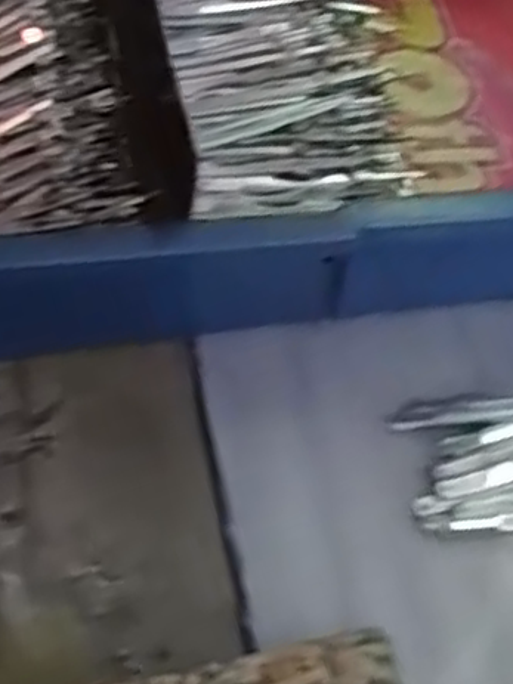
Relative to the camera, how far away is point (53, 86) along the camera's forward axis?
0.360 m

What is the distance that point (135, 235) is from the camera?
337mm

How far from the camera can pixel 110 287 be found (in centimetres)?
34.9

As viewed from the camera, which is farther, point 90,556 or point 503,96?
point 503,96

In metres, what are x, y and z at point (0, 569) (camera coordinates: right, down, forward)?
(-0.086, 0.075, 0.349)

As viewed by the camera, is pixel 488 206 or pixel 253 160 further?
pixel 253 160

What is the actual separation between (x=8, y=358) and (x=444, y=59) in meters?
0.300

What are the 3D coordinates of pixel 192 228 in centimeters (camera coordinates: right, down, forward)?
(-2.2, -4.1, 34.1)

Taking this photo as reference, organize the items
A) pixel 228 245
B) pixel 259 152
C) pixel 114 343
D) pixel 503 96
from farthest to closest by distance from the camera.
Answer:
pixel 503 96, pixel 259 152, pixel 114 343, pixel 228 245

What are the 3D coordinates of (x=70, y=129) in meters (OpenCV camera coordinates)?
(-0.071, -0.081, 0.361)

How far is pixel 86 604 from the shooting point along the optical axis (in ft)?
1.127

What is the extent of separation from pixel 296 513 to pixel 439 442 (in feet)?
0.207

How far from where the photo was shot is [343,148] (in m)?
0.443

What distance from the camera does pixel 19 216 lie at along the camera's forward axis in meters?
0.345

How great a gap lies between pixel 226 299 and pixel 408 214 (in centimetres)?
7.9

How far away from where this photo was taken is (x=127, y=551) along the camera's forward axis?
0.353 metres

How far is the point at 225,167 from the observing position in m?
0.438

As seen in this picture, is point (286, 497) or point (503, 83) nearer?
point (286, 497)

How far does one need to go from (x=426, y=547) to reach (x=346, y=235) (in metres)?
0.115

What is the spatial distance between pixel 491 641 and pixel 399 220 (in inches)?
5.76

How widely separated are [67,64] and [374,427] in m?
0.187

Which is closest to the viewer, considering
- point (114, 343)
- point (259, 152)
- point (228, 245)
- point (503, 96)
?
point (228, 245)

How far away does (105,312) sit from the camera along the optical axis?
369 mm
